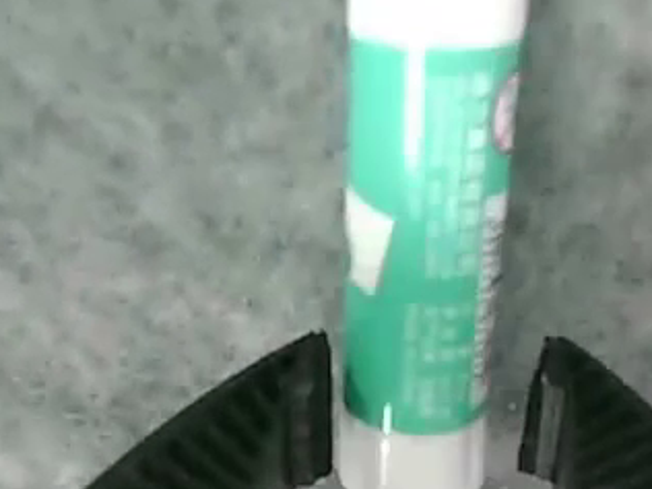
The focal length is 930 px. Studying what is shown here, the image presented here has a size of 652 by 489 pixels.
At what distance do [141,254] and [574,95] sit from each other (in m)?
0.061

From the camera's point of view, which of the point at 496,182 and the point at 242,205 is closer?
the point at 496,182

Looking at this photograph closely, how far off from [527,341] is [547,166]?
2.6 centimetres

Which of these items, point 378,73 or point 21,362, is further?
point 21,362

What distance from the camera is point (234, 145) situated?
122 mm

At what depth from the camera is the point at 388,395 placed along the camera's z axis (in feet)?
0.367

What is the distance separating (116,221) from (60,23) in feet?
0.086

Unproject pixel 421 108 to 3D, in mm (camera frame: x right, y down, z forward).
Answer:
(10, -14, 98)

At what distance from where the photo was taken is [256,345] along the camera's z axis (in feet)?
0.432

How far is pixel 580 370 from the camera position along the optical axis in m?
0.119

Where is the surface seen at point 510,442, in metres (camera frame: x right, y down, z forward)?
(0.027, 0.029, 0.135)

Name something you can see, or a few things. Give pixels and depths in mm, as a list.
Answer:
- green-and-white glue stick (430, 159): 100 mm

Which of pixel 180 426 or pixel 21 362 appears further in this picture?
pixel 21 362

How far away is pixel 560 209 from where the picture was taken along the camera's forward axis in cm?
12.3

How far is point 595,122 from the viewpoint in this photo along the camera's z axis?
0.391 feet

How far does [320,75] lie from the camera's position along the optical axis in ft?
0.390

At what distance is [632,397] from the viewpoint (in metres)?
0.115

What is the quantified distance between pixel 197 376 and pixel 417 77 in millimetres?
58
